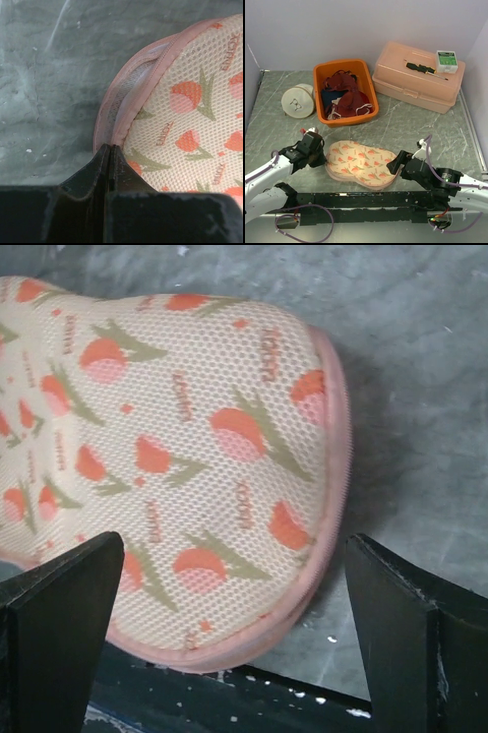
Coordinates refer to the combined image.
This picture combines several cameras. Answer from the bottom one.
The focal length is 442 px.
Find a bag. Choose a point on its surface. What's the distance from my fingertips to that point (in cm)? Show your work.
Where the fingertips would meet: pixel (233, 542), depth ≈ 14.9 cm
Bag: pixel (146, 428), depth ≈ 20.1 cm
Ahead = object depth - fingertip depth = 20.1 - 14.9 = 5.2 cm
Right of the fingertips ≈ -4.1 cm
Down from the fingertips ≈ -4.5 cm
Straight-line distance = √(ahead² + right² + down²) = √(5.2² + (-4.1)² + (-4.5)²) = 8.0 cm
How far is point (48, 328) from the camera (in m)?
0.23
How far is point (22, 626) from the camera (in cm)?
8.5
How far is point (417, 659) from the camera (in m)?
0.09
